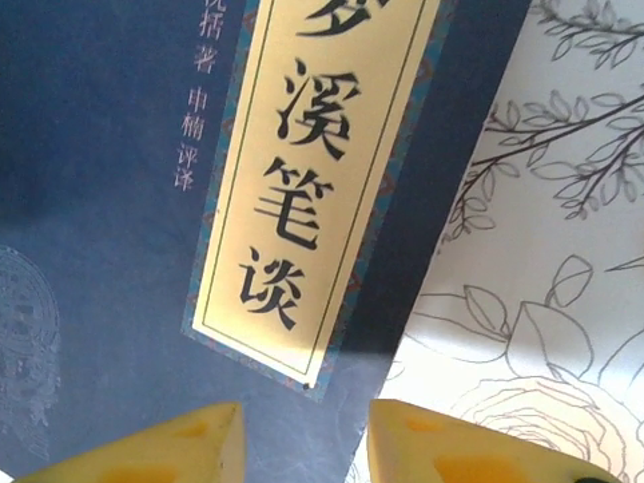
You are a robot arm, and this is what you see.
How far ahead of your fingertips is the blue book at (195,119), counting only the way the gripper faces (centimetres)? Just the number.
3.1
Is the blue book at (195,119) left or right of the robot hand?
left
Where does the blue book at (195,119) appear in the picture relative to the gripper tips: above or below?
above
